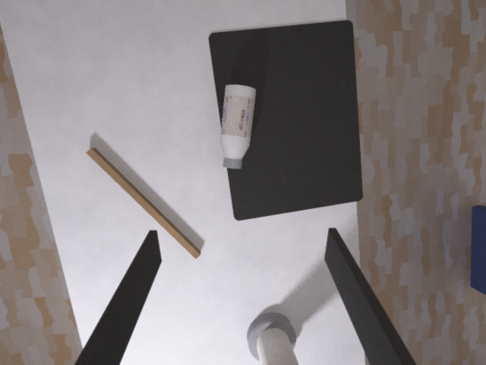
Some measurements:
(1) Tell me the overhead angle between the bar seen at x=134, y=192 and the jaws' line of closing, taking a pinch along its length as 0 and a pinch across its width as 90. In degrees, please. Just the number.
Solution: 49
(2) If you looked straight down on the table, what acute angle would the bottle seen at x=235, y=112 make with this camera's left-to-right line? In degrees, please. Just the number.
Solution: 83
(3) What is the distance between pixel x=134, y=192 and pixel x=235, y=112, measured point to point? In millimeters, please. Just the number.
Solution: 201
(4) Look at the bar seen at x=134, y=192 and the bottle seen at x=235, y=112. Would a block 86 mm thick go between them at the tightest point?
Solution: yes
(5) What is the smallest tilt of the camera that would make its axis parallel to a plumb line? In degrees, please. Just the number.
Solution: 11
